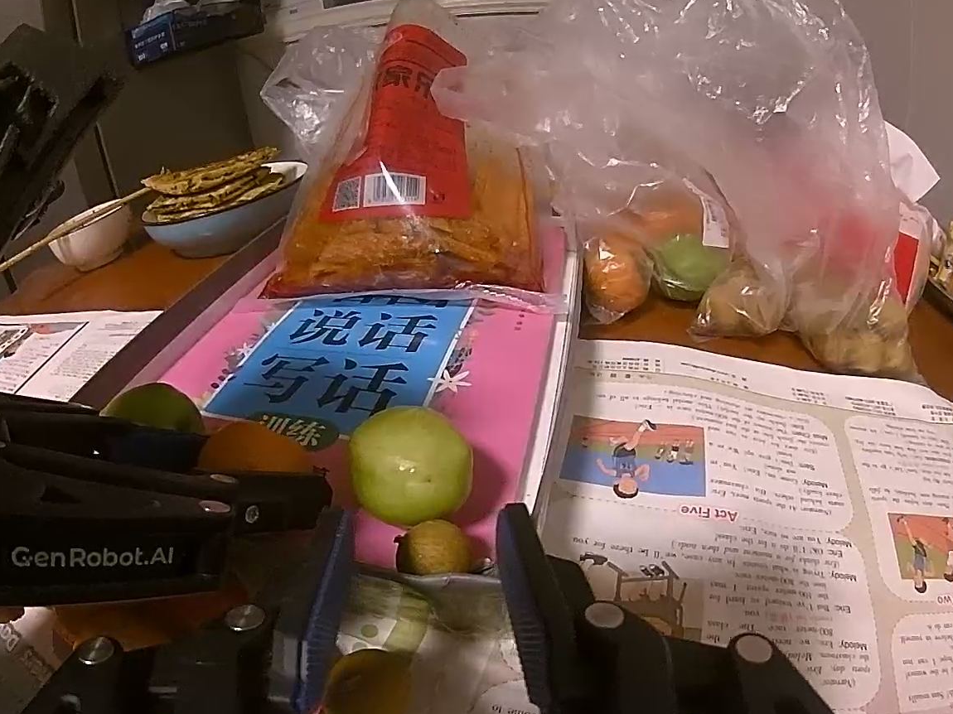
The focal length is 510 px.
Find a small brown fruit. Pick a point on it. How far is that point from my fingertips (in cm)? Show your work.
Where the fingertips would meet: pixel (433, 527), depth ≈ 12.9 cm
Small brown fruit: pixel (434, 546), depth ≈ 13.9 cm
Ahead = object depth − fingertip depth = 13.9 − 12.9 = 1.0 cm
Right of the fingertips ≈ 0.0 cm
Down from the fingertips ≈ 0.8 cm
Distance = √(ahead² + right² + down²) = √(1.0² + 0.0² + 0.8²) = 1.3 cm
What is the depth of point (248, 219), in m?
0.418
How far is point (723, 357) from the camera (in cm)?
24.5
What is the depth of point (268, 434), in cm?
16.3
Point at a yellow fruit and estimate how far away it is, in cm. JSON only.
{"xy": [364, 691], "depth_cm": 11.8}
